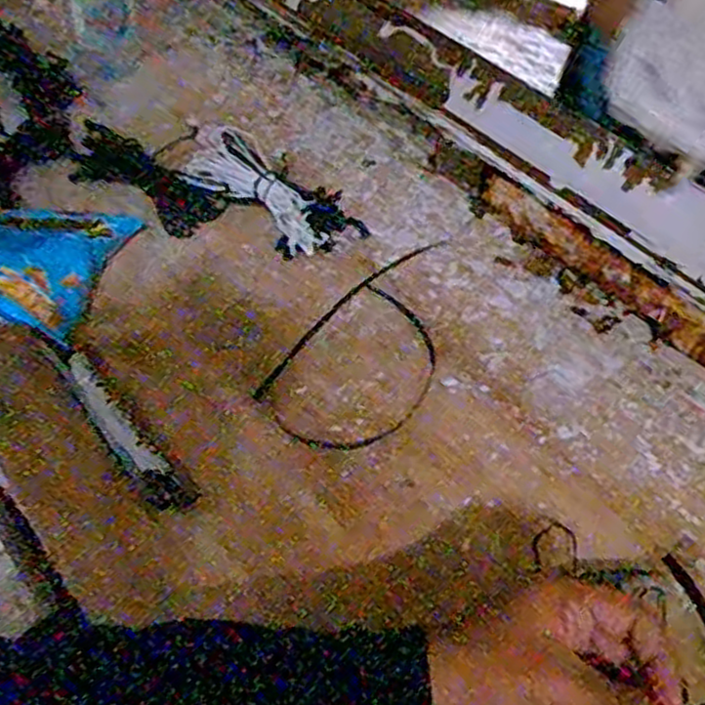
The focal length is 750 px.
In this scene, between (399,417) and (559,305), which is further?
(559,305)

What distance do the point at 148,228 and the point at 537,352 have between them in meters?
0.326

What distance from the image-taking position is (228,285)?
56.7cm

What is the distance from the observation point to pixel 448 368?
1.789 ft

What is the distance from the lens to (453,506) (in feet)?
1.534

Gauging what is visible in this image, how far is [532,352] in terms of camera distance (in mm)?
566

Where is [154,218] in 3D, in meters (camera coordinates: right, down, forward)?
(-0.163, -0.111, 0.617)

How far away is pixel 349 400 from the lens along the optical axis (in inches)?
20.18

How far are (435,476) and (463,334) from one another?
13.4 cm

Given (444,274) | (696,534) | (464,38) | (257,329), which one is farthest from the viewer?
(464,38)

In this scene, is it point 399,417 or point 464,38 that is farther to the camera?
point 464,38

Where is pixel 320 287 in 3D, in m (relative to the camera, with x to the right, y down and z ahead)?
(-0.025, -0.051, 0.581)

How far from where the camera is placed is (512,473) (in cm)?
48.8

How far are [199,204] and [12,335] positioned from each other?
0.200m

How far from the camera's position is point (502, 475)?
1.594 feet

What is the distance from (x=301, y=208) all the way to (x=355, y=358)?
13.3 cm

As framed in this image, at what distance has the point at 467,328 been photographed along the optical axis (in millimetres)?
574

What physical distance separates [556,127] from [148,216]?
0.356m

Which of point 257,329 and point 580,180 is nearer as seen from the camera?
point 257,329

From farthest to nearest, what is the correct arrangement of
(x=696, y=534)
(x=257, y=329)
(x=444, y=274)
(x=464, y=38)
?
(x=464, y=38)
(x=444, y=274)
(x=257, y=329)
(x=696, y=534)

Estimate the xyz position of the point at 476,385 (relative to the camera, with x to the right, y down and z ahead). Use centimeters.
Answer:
(8.9, 2.4, 53.7)

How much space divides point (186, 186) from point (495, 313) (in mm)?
271

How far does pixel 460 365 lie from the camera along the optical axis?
1.798 feet
